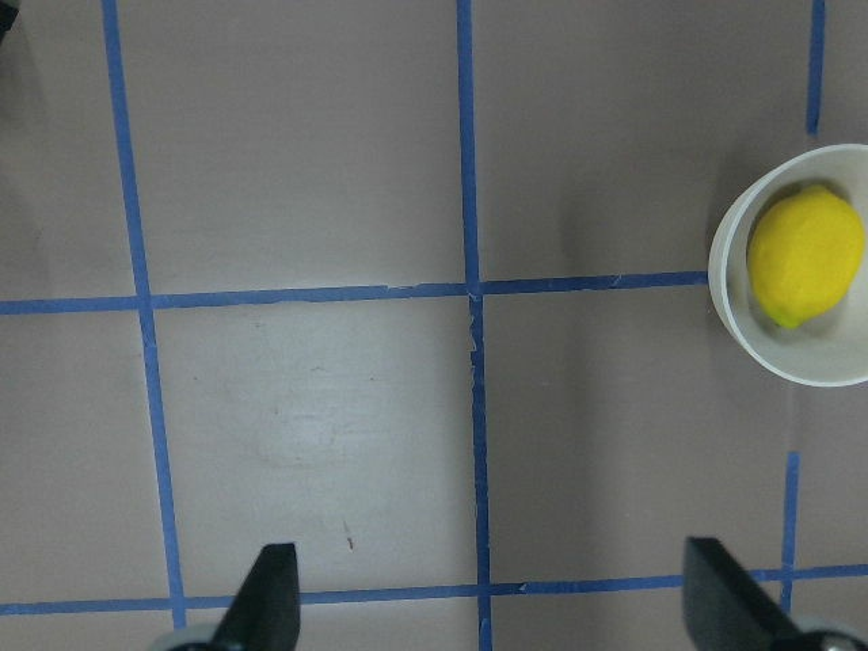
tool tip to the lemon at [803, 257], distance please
0.340 metres
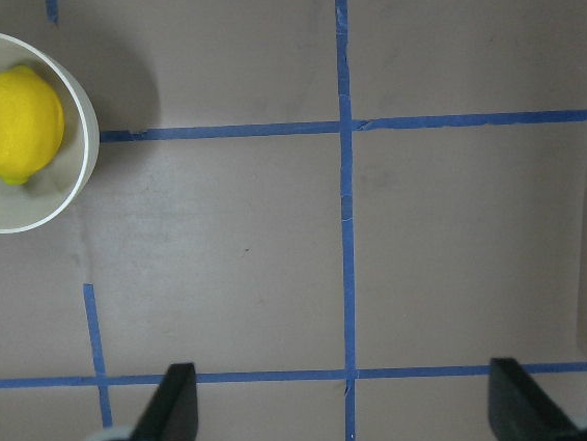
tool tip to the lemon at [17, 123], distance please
0.326 metres
